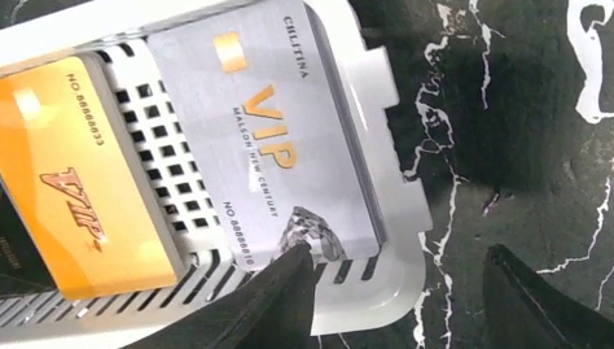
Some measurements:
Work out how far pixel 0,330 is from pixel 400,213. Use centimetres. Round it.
The distance is about 17 centimetres.
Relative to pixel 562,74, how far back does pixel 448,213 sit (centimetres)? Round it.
It's 3 centimetres deeper.
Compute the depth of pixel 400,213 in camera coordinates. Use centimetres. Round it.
It's 15 centimetres away.
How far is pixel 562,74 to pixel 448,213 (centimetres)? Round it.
Close to 6 centimetres.
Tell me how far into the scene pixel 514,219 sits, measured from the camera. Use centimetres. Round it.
About 18 centimetres from the camera.
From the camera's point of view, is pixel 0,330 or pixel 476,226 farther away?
pixel 0,330
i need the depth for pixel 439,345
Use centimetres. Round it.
About 21 centimetres.
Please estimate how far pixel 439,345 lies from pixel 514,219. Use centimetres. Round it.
6 centimetres or so.
